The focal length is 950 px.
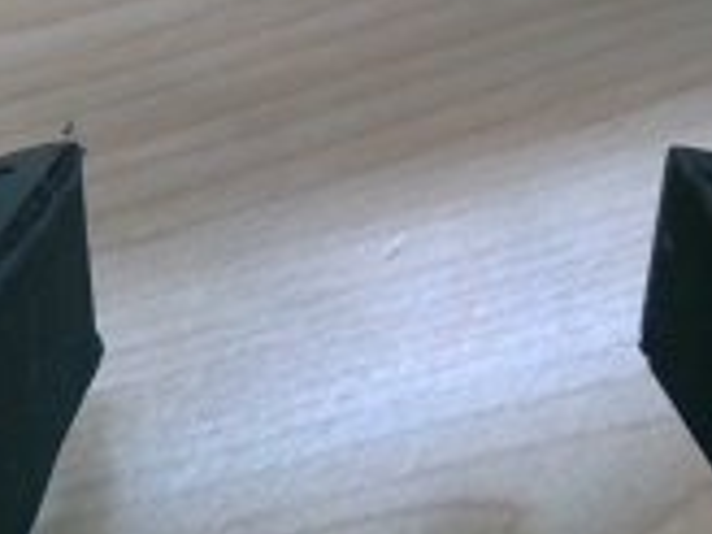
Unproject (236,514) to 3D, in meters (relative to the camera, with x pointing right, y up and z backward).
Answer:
(-0.015, -0.031, -0.120)

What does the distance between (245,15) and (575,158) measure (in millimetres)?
61

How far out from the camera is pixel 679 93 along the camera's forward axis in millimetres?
170

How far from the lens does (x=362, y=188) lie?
0.15 m

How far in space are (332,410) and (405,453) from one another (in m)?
0.01

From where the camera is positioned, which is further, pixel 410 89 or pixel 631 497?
pixel 410 89

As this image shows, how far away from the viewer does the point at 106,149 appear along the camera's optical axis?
0.14 meters

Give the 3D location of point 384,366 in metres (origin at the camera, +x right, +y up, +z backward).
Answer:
(0.004, -0.014, -0.133)

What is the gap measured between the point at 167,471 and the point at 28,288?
4.8 cm

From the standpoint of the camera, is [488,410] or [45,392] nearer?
[45,392]

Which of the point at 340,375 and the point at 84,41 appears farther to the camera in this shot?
the point at 84,41

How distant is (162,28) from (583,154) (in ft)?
0.24

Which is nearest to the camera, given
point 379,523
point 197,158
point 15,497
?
point 15,497

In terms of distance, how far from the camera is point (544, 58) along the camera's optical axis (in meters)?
0.17

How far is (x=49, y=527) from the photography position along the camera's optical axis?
11.5cm

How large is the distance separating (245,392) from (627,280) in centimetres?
6.2

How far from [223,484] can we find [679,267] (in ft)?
0.20

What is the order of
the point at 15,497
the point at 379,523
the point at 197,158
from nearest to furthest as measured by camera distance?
the point at 15,497 → the point at 379,523 → the point at 197,158

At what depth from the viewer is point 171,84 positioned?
0.495 ft

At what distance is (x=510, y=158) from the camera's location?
15.6 centimetres

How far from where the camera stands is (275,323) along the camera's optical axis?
0.438 ft

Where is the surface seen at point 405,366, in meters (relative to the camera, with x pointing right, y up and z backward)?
(0.007, -0.014, -0.134)

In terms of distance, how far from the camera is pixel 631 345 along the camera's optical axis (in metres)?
0.14
